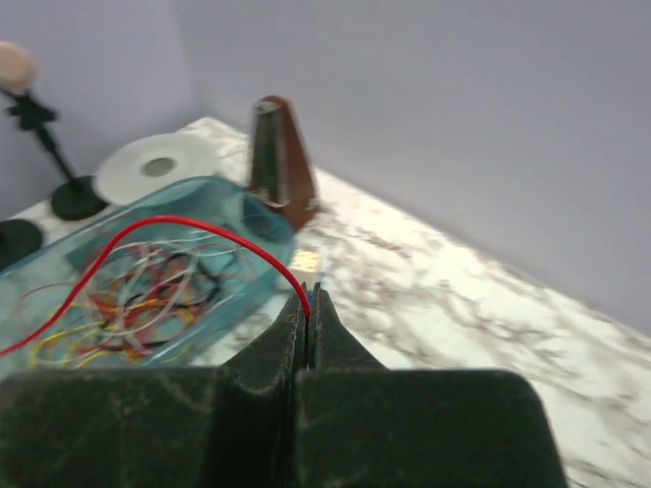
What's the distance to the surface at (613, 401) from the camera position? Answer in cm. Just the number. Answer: 45
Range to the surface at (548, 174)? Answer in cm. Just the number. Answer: 48
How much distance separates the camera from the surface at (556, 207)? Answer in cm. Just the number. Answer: 49
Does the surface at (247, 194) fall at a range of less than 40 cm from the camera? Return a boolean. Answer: false
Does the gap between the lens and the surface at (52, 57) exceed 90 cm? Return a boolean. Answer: false
